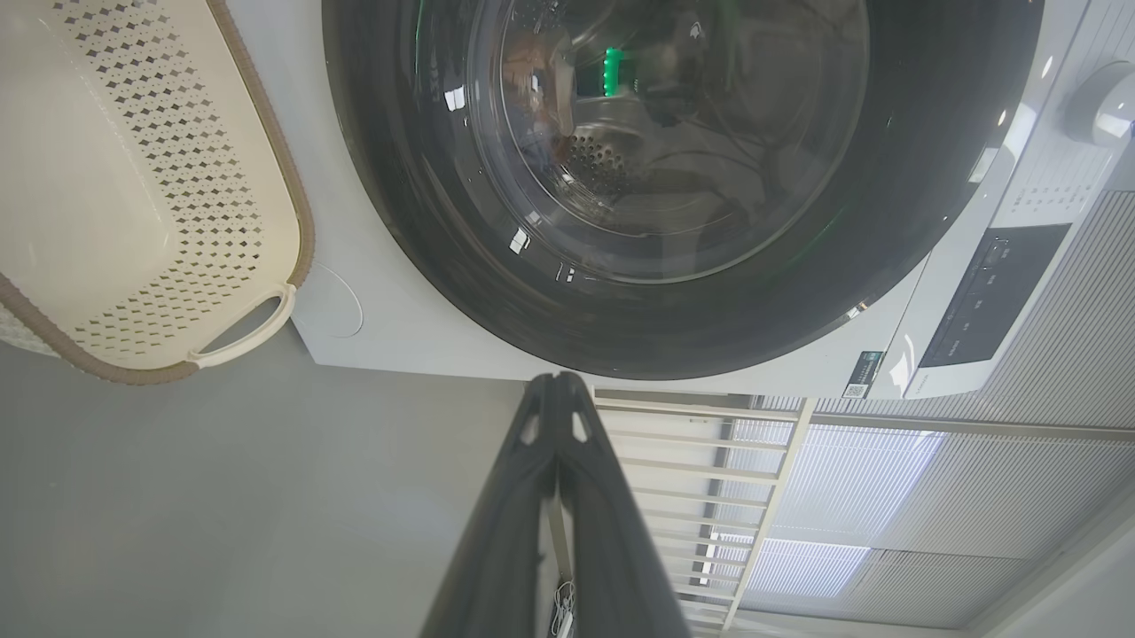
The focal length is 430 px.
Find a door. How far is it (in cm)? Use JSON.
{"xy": [426, 230], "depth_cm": 35.8}
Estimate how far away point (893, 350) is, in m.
0.40
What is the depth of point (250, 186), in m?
0.37
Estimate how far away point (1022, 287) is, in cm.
36.1
